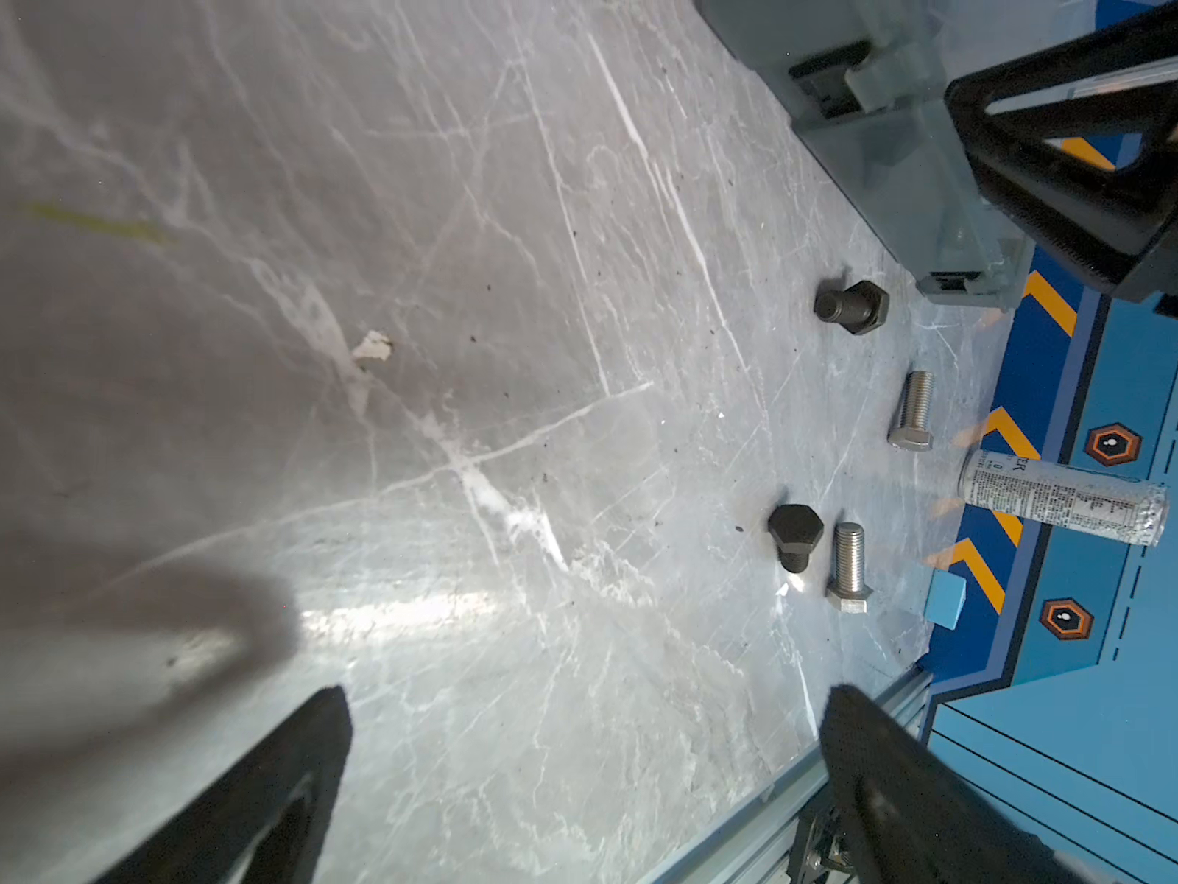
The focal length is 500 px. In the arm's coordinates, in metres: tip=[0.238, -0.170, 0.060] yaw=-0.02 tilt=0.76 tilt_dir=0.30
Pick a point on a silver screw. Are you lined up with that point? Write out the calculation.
Silver screw: pixel (912, 437)
Where the gripper would land if it went straight down: (454, 603)
Offset right in the picture ~ 0.326 m
Offset up in the picture ~ -0.011 m (as if seen from straight overhead; perspective puts the point's pixel above the landing spot)
Picture right, in the arm's axes = (cos(yaw), sin(yaw)) = (cos(-0.02), sin(-0.02)) = (1.000, -0.020)
Picture up, in the arm's axes = (-sin(yaw), cos(yaw)) = (0.020, 1.000)
Move = offset right * picture right + offset up * picture up = 0.326 * (1.000, -0.020) + (-0.011) * (0.020, 1.000) = (0.326, -0.018) m
Target = tip + move = (0.238, -0.170) + (0.326, -0.018) = (0.564, -0.188) m
Distance to move = sqrt(0.326**2 + (-0.018)**2) = 0.326 m
Lined up (within 0.02 m)? 0.326 >= 0.02, so no
